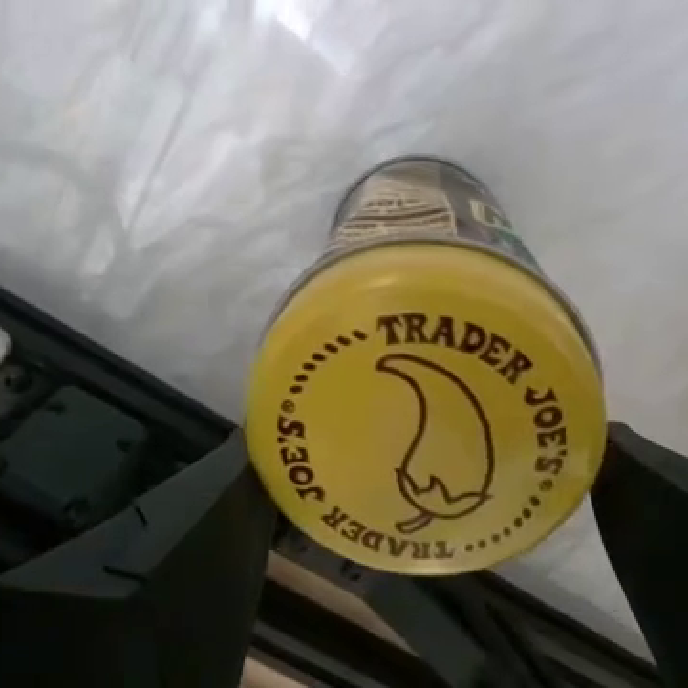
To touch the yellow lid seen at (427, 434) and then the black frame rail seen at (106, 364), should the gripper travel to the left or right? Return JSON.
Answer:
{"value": "left"}
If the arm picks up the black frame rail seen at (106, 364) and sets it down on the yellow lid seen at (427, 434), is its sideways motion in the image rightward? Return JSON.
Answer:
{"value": "yes"}
